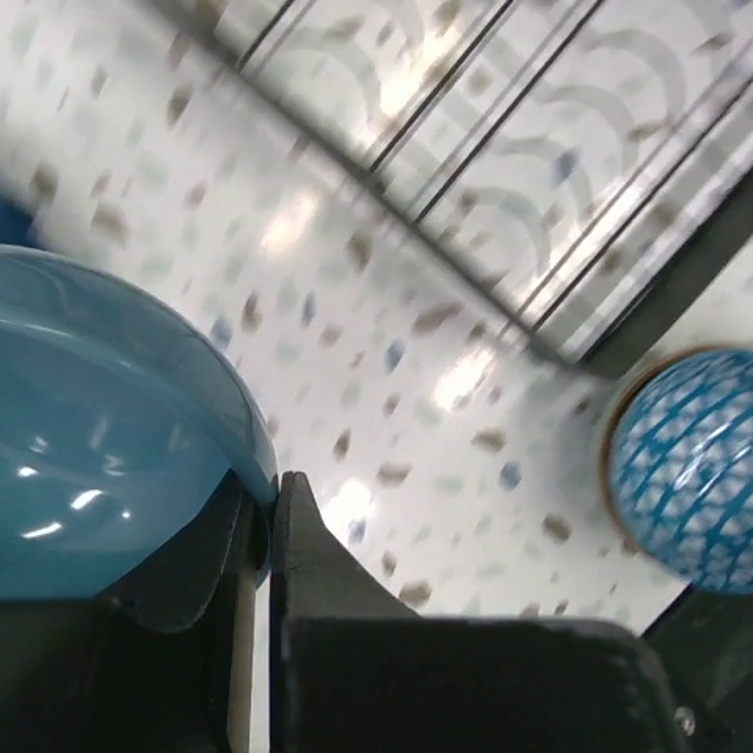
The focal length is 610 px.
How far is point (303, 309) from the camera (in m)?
0.36
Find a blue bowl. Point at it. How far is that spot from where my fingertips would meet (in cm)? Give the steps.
Where the fingertips would meet: pixel (269, 482), depth ≈ 14.8 cm
Blue bowl: pixel (703, 443), depth ≈ 27.1 cm
Forward = object depth - fingertip depth = 27.1 - 14.8 = 12.3 cm
Right of the fingertips ≈ 18.7 cm
Down from the fingertips ≈ 0.3 cm
Straight-line distance = √(forward² + right² + down²) = √(12.3² + 18.7² + 0.3²) = 22.4 cm
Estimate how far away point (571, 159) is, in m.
0.35
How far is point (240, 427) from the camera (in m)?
0.11
